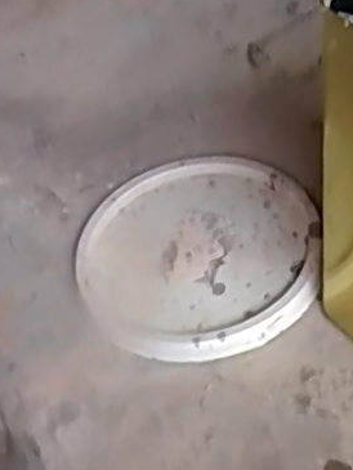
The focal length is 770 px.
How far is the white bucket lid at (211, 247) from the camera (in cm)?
62.1
